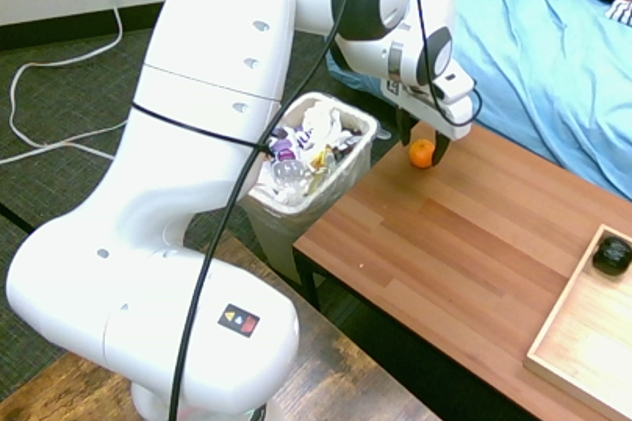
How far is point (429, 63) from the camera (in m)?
0.923
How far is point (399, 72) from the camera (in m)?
0.942
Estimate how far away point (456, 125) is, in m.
1.052
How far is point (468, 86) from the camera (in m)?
1.043
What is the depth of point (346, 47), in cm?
93.6
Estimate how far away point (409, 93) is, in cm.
112.2
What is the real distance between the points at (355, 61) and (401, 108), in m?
0.238
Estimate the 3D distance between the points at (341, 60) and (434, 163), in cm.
30.6
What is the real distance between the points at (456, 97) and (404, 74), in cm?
12.9
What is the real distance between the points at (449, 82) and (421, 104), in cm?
8.8
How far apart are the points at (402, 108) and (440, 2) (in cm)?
26.4
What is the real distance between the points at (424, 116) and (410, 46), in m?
0.217
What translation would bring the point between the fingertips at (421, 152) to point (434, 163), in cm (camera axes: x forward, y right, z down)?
-3.6, 2.1, 2.0
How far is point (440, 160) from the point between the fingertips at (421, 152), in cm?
5.1
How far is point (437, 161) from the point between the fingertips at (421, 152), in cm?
5.2
